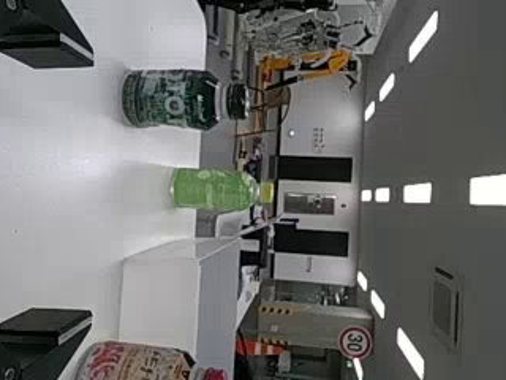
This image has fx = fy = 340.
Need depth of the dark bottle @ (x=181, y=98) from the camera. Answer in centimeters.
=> 35.1
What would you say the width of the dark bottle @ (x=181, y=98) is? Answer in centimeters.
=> 5.9
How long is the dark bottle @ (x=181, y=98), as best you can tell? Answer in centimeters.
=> 13.2
